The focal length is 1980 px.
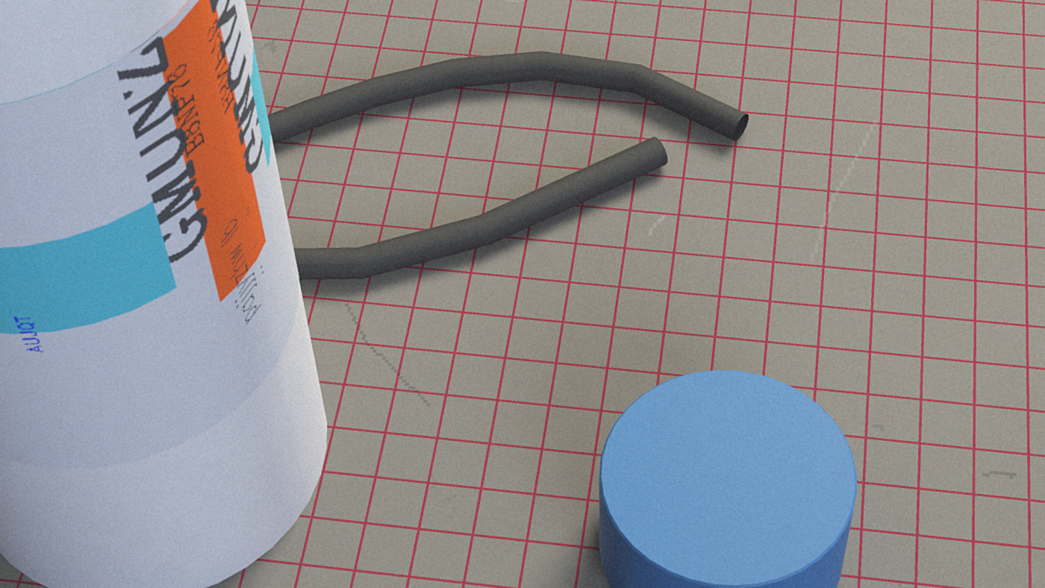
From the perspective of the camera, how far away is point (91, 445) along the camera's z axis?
27.9cm

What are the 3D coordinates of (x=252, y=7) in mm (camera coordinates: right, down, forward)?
(-54, -57, 397)

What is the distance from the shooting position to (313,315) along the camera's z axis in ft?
1.146

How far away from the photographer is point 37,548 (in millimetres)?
306

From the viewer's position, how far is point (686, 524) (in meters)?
0.297

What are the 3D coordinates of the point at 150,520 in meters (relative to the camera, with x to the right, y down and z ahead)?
(-0.056, 0.034, 0.297)

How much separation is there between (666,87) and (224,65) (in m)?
0.140

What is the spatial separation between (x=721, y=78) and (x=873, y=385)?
0.247ft

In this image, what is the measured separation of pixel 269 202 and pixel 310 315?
0.245ft

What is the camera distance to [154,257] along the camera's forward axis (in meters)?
0.255

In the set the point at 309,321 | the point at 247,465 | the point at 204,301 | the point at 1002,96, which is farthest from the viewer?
the point at 1002,96

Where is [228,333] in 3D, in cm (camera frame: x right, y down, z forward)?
(-4.1, 0.5, 27.7)

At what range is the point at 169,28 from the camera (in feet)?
0.762

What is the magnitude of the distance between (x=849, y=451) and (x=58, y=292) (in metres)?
0.123

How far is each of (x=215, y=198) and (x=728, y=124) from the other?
13.6 centimetres

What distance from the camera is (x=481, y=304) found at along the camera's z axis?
0.350m

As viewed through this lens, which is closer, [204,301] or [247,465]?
[204,301]

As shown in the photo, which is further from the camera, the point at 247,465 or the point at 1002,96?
the point at 1002,96

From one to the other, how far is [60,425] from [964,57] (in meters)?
0.195

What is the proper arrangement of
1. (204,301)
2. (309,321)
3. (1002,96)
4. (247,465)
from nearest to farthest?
(204,301) → (247,465) → (309,321) → (1002,96)

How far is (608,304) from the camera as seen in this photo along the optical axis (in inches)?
13.73

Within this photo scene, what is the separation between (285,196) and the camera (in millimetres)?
366
